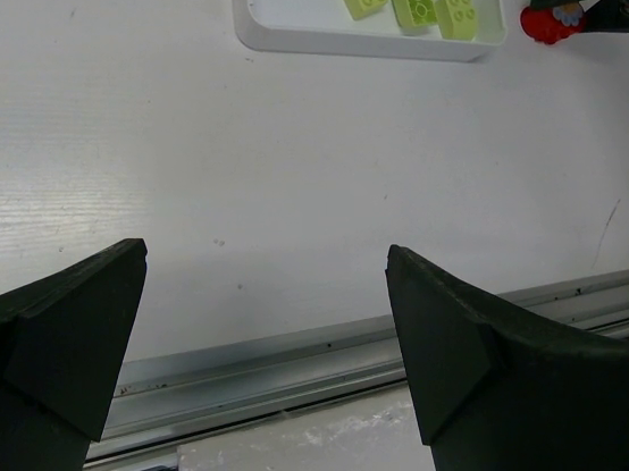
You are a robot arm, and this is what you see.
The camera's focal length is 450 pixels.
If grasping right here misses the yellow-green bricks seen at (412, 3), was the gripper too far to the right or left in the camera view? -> left
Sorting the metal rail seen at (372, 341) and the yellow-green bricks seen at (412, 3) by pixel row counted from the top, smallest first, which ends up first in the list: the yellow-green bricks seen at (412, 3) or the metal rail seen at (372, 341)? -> the yellow-green bricks
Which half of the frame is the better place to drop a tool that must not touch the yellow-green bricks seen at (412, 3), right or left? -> left
